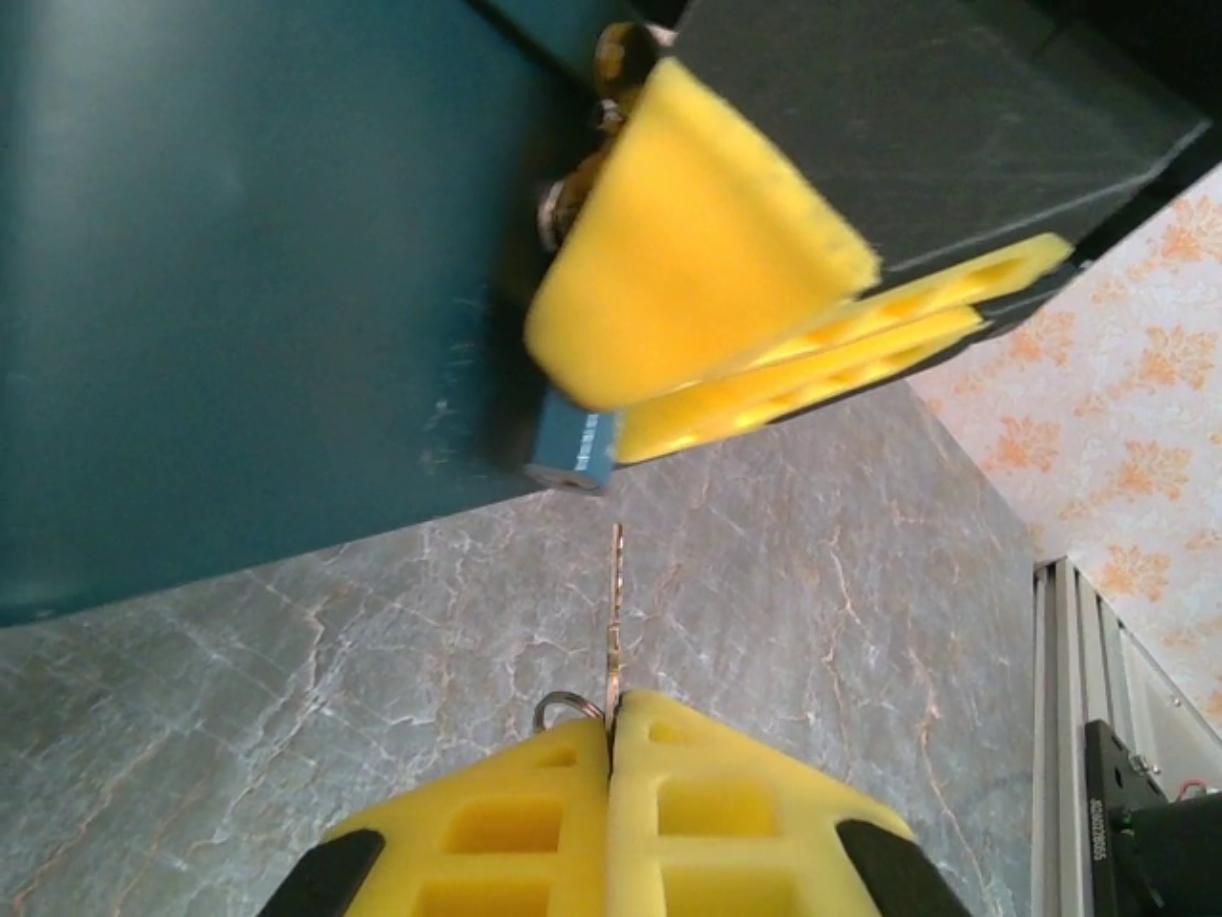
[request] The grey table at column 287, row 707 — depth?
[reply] 175 mm
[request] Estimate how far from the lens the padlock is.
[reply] 91 mm
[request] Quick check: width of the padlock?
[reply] 10 mm
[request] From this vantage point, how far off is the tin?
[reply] 62 mm
